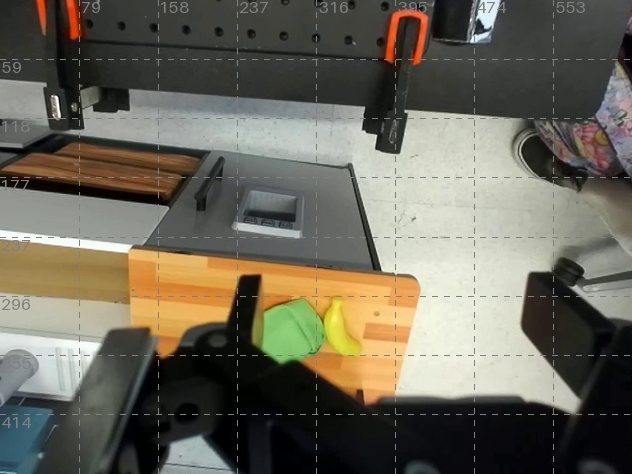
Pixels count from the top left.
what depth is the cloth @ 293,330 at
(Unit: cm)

63.8 cm.

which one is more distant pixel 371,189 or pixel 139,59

Pixel 371,189.

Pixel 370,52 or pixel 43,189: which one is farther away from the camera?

Pixel 43,189.

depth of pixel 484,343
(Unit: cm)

134.7 cm.

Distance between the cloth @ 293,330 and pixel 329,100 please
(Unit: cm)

31.2 cm.

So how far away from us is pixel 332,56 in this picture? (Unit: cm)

44.4 cm.

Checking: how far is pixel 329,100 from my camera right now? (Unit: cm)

46.4 cm.

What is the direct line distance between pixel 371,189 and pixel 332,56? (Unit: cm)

73.5 cm.

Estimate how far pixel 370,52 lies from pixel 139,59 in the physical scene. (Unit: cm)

21.3 cm.

